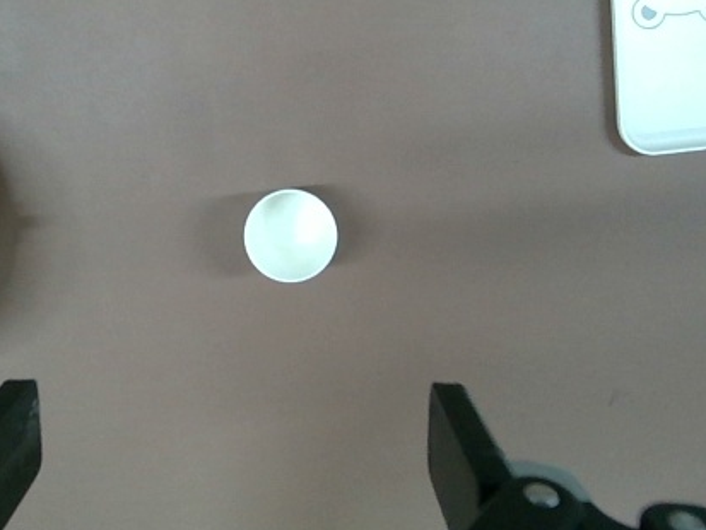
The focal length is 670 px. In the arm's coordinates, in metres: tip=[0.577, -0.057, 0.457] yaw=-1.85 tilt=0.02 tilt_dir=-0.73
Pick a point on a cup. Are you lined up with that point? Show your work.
Cup: pixel (291, 233)
Spot straight below the gripper: (259, 210)
Gap right in the picture ≈ 0.026 m
Gap up in the picture ≈ -0.019 m
Picture right, in the arm's axes = (cos(yaw), sin(yaw)) = (cos(-1.85), sin(-1.85)) = (-0.276, -0.961)
Picture up, in the arm's axes = (-sin(yaw), cos(yaw)) = (0.961, -0.276)
Move = gap right × picture right + gap up × picture up = 0.026 × (-0.276, -0.961) + (-0.019) × (0.961, -0.276) = (-0.025, -0.020) m
Target = tip + move = (0.577, -0.057) + (-0.025, -0.020) = (0.552, -0.077) m
Length of the move = √((-0.025)² + (-0.020)²) = 0.032 m
Lined up (within 0.02 m)? 0.032 ≥ 0.02, so no
